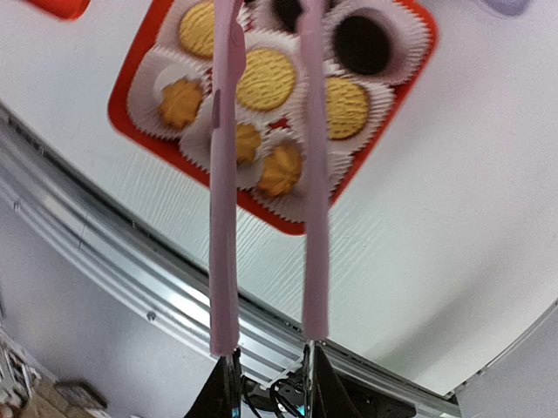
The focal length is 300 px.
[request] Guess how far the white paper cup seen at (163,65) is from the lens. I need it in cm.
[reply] about 21.0 cm
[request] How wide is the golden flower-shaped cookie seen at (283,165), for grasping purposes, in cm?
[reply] about 2.8 cm
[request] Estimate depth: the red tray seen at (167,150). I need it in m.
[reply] about 0.220 m
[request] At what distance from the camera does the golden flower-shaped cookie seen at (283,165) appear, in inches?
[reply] about 8.6 in
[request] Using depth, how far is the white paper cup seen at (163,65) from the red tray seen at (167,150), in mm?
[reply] about 70 mm
